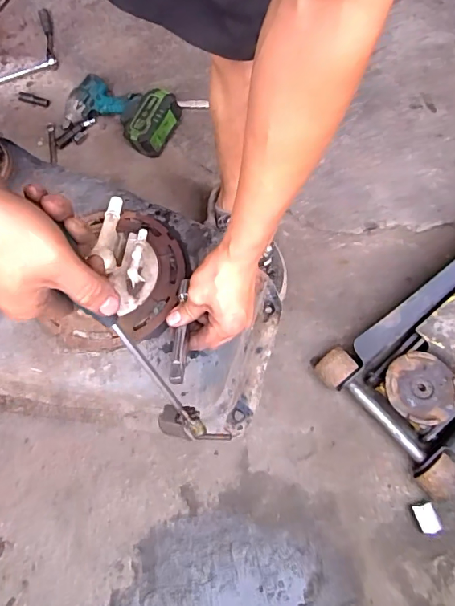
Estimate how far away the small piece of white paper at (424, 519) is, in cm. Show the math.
Edges: (420, 502), (434, 536)
Real size: about 5.1 cm
Size in the image = sqrt((434 - 420)^2 + (536 - 502)^2) = 37 px
Focal length: about 460 px
Distance = focal length * real size / size in the image = 460 * 5.1 / 37 = 63.4 cm
